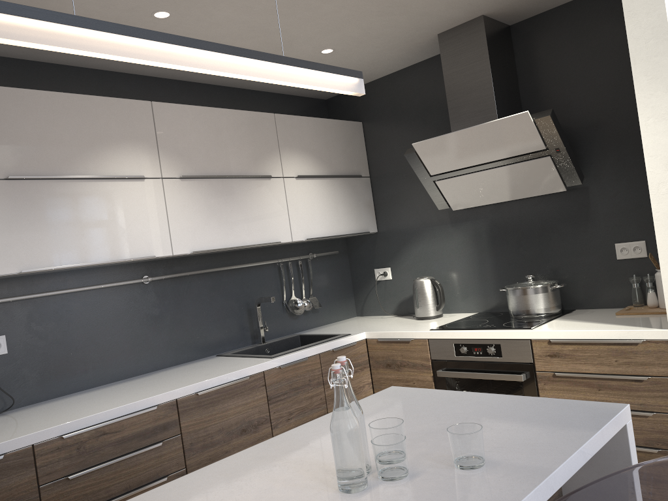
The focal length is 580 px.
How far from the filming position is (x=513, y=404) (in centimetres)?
167

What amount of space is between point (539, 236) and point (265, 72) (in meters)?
2.47

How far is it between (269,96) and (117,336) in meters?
1.90

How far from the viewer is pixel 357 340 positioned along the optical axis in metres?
3.45

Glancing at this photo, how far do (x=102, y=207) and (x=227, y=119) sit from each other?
3.03 feet

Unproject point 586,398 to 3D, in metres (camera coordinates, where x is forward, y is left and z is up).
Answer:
(2.62, -1.14, -0.67)

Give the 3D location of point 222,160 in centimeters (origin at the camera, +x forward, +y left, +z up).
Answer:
(322, 62, 50)

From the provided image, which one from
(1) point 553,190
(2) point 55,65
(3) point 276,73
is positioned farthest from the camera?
(1) point 553,190

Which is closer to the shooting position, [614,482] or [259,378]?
[614,482]

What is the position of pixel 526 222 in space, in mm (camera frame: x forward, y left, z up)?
(3362, -1120, 161)

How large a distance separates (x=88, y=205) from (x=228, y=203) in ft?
2.57

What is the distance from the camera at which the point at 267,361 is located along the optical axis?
2950mm

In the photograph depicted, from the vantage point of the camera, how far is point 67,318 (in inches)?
112

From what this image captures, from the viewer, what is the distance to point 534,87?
3.25 metres

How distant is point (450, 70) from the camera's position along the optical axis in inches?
128

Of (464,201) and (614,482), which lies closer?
(614,482)

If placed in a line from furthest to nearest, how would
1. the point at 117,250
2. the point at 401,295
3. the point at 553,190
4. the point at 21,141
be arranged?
the point at 401,295, the point at 553,190, the point at 117,250, the point at 21,141

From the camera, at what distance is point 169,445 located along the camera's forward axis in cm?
252

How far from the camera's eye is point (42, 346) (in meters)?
2.75

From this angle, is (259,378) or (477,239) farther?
(477,239)

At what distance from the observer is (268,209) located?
3424 millimetres

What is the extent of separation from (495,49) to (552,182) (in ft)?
2.58

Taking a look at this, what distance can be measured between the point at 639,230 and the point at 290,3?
2057mm
